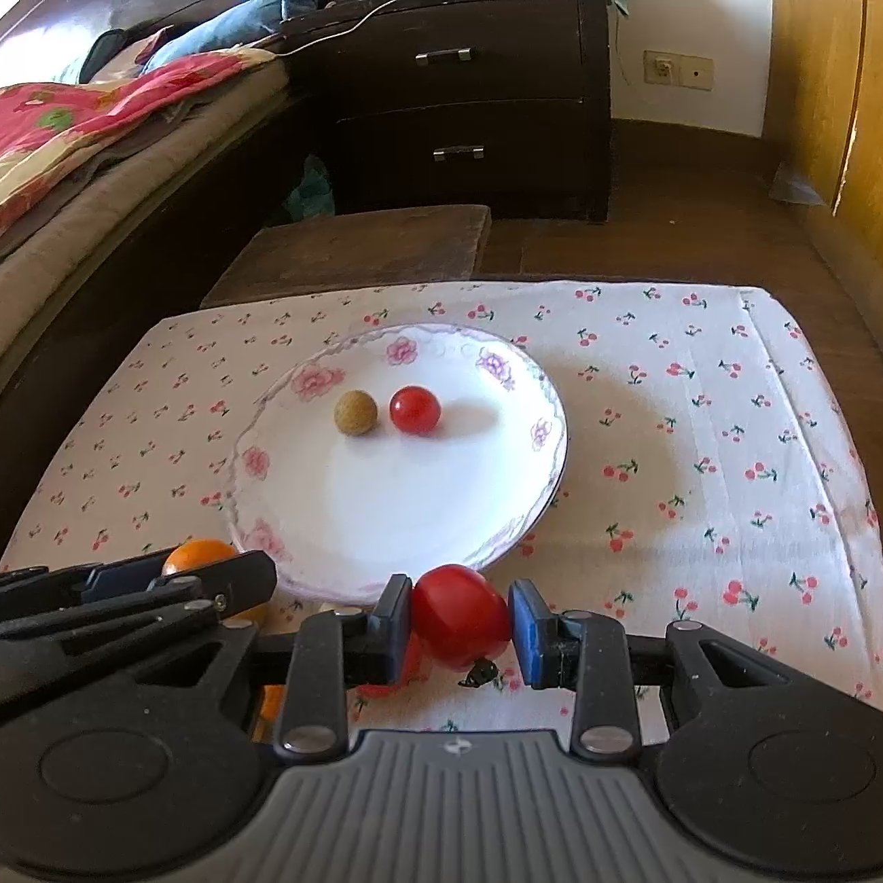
Q: Using the glossy red tomato seen at (x=458, y=615) as the baseline, is the plate seen at (x=344, y=513) closer to the camera or farther from it?
A: Farther.
Q: With the gripper fingers opening to 1 cm, is the glossy red tomato seen at (x=458, y=615) too wide to fit between them? Answer yes or no.
A: Yes.
